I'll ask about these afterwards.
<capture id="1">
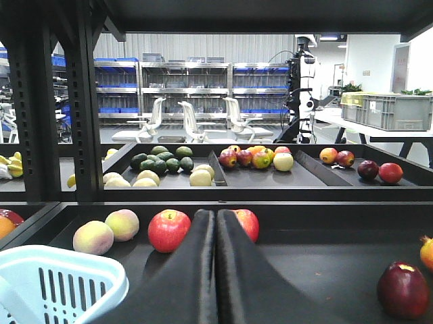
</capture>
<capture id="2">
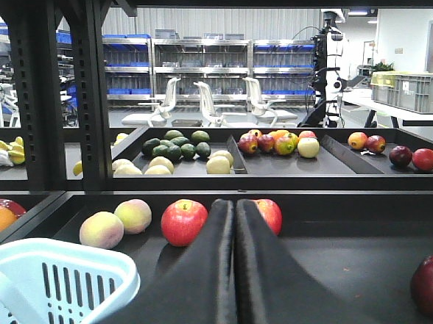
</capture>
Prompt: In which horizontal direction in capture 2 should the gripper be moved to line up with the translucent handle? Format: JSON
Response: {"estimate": "left"}

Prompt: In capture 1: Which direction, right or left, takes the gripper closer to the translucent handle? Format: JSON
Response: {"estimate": "left"}

